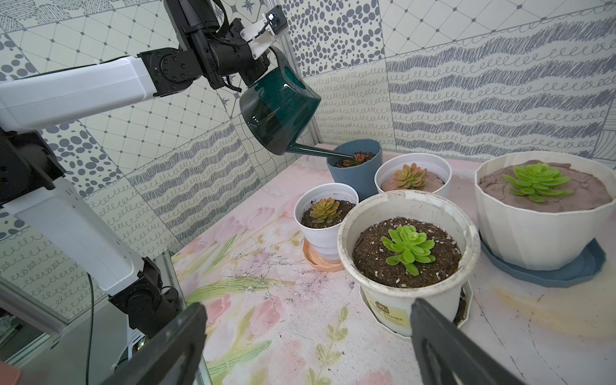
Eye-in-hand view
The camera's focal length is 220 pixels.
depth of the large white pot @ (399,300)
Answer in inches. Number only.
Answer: 9.1
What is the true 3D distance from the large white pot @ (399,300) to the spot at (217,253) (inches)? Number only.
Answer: 21.1
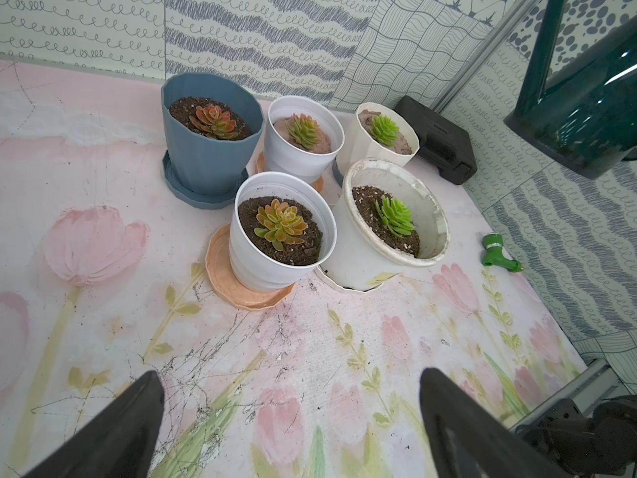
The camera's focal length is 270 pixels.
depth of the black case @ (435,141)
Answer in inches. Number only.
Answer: 28.9
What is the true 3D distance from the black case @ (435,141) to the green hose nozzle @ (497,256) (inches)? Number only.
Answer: 12.1
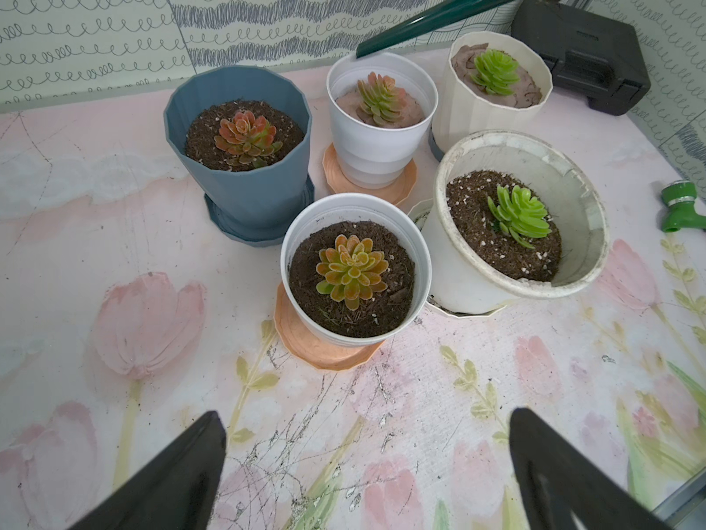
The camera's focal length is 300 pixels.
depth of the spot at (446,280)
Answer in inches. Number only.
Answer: 12.0
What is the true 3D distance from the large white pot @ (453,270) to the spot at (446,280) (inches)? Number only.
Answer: 1.2
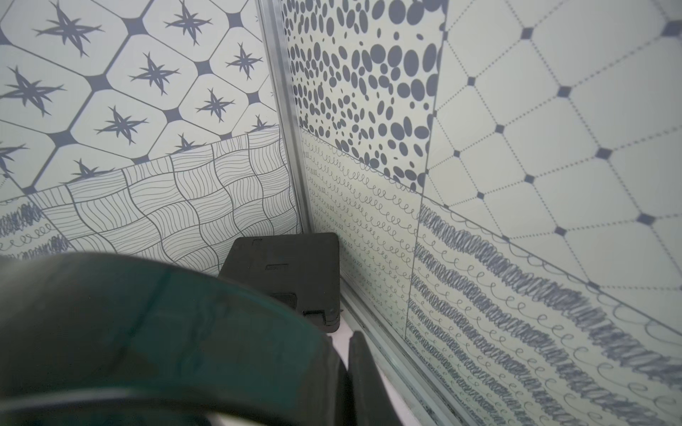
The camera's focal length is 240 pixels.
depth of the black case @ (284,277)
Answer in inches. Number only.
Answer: 17.3
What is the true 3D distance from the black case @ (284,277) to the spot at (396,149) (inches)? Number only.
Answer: 11.6
